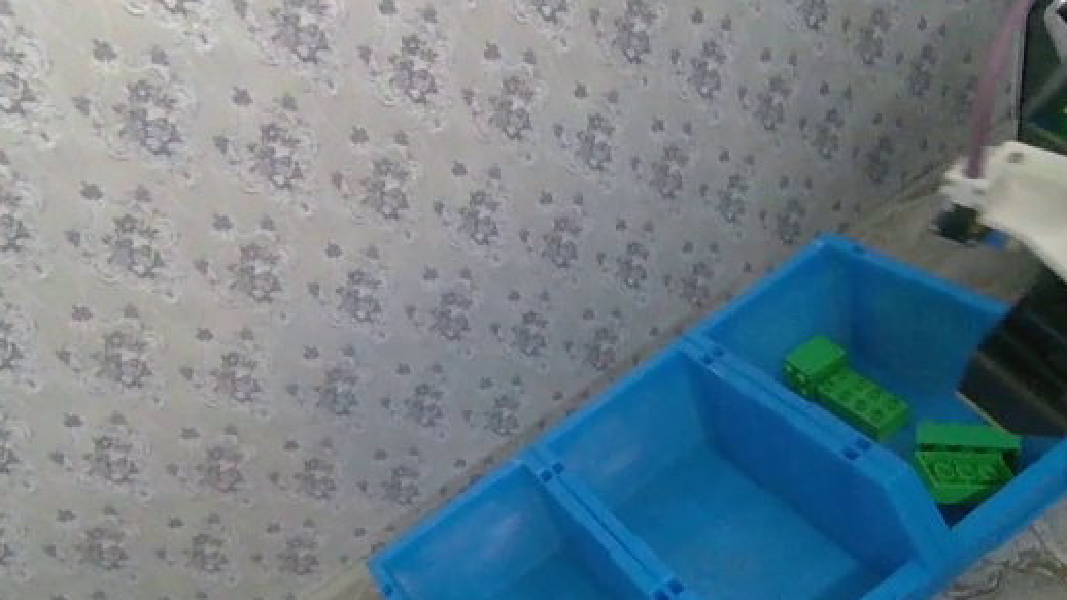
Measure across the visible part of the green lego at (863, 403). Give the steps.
Actual size: about 6.8 cm
Edge pixels: (826, 379), (900, 427)
Size in the image = sqrt((900 - 826)^2 + (427 - 379)^2) = 88 px
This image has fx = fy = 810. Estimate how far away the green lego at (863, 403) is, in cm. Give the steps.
Distance = focal length * actual size / size in the image = 810 * 6.8 / 88 = 62.6 cm
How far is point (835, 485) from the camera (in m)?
0.541
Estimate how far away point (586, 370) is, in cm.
79.0
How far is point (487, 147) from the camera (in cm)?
62.7
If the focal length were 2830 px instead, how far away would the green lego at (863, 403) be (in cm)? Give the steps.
Distance = focal length * actual size / size in the image = 2830 * 6.8 / 88 = 218.7 cm
